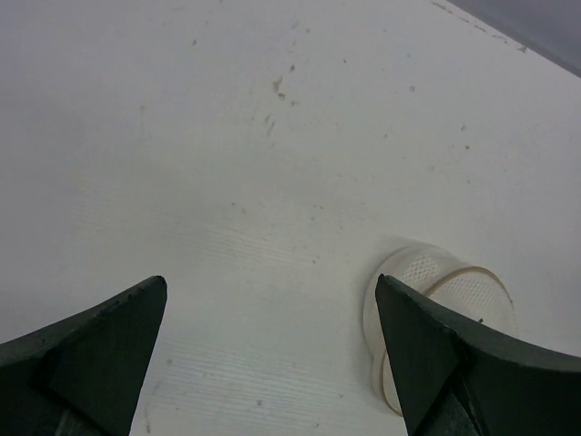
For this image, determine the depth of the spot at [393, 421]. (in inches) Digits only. 14.7
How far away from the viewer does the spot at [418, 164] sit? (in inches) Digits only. 17.2
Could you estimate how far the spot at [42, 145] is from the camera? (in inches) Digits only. 12.1
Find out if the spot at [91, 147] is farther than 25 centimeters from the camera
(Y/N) Y
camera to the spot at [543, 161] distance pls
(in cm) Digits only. 51.6
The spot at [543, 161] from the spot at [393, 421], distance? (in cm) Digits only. 42.3
